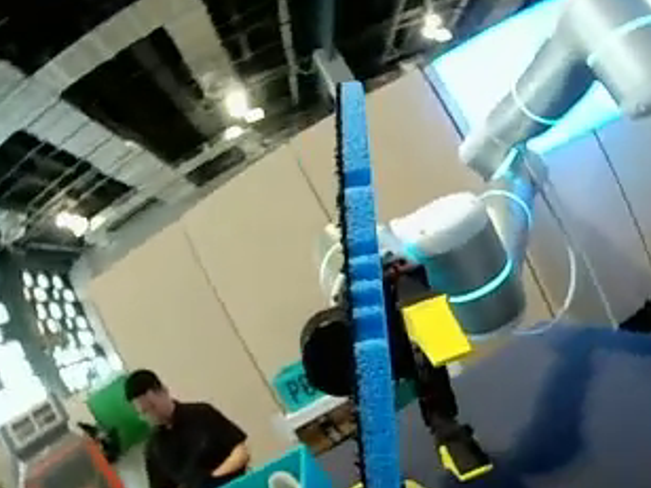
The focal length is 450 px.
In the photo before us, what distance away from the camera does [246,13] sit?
4.88m

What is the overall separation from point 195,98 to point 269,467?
239.06 inches

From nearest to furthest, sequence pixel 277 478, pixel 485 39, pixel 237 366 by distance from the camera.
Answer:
pixel 277 478, pixel 485 39, pixel 237 366

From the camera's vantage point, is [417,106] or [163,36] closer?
[417,106]

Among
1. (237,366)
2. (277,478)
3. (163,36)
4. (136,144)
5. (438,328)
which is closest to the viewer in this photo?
(438,328)

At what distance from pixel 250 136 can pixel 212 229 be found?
497.4 cm

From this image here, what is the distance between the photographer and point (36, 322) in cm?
628.0

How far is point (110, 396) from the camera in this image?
231.71 inches

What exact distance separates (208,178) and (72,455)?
536.4cm

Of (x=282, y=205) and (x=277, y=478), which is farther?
(x=282, y=205)

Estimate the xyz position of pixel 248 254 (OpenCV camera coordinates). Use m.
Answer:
(-0.428, 0.052, 2.459)

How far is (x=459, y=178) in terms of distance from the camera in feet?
7.27

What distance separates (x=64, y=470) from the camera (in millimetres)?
2750

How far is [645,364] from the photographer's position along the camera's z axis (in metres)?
0.57

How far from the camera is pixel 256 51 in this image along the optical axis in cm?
567.2

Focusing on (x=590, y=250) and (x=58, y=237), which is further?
(x=58, y=237)

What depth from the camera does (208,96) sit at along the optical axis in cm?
590.3

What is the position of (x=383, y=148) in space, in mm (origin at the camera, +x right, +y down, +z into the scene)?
(290, -499, 2282)

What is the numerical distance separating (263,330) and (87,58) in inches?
142.36

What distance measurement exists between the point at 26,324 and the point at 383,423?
782.5 centimetres

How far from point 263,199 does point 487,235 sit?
2046 millimetres

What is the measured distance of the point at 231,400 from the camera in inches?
98.52

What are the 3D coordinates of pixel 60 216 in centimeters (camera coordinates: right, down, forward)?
(-437.4, -60.6, 642.6)
